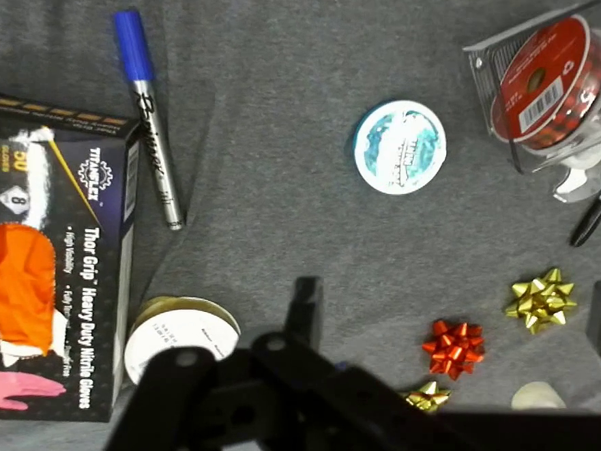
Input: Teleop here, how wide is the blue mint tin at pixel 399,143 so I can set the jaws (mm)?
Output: Approximately 78 mm
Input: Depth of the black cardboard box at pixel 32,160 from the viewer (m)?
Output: Approximately 0.328 m
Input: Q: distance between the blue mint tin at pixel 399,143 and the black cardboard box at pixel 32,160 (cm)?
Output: Approximately 26.3 cm
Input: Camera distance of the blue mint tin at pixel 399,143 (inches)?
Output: Approximately 16.4 in
